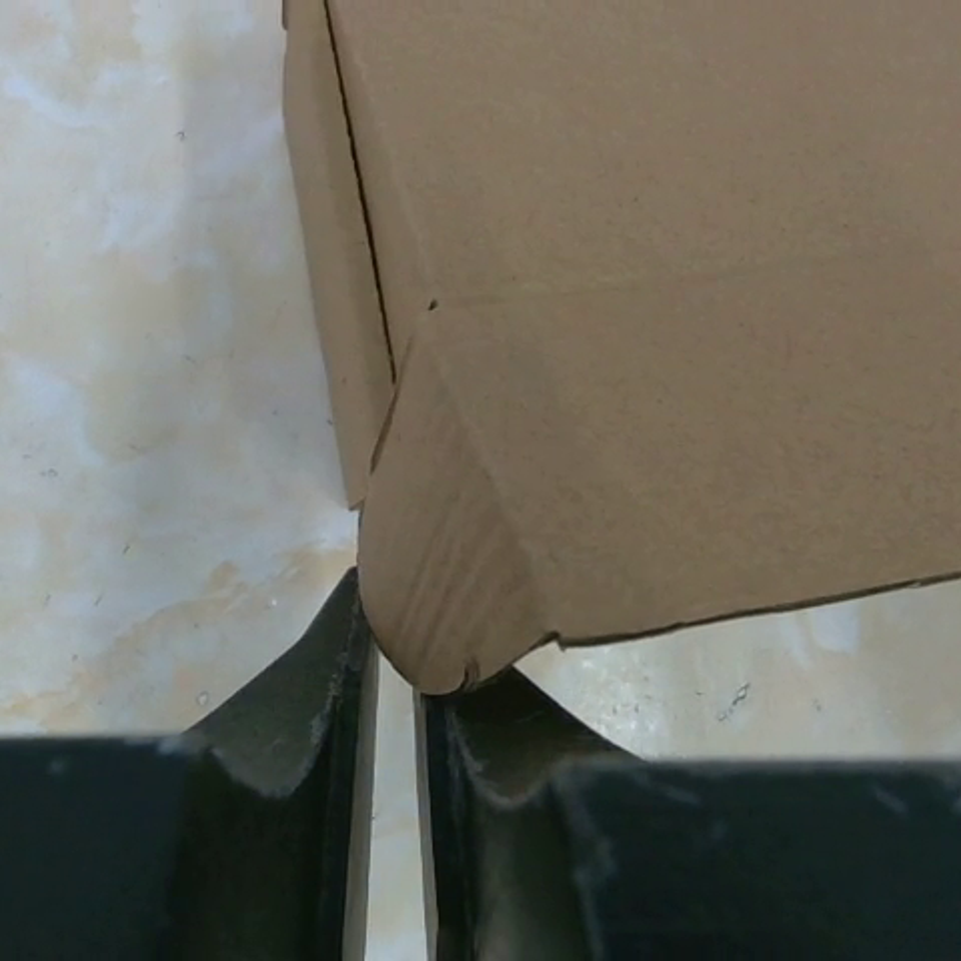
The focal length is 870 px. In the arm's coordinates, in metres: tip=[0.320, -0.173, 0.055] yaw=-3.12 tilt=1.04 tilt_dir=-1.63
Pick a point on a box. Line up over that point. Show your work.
Box: at (771, 261)
Where the gripper would land: (394, 592)
Gap right in the picture ≈ 0.042 m
Gap up in the picture ≈ 0.042 m
Picture right, in the arm's axes = (cos(yaw), sin(yaw)) = (cos(-3.12), sin(-3.12)) = (-1.000, -0.022)
Picture up, in the arm's axes = (-sin(yaw), cos(yaw)) = (0.022, -1.000)
Move = gap right × picture right + gap up × picture up = 0.042 × (-1.000, -0.022) + 0.042 × (0.022, -1.000) = (-0.041, -0.043) m
New position = tip + move = (0.320, -0.173) + (-0.041, -0.043) = (0.279, -0.216) m
Length of the move = √((-0.041)² + (-0.043)²) = 0.059 m
Lined up already (within 0.02 m)? 0.059 ≥ 0.02, so no
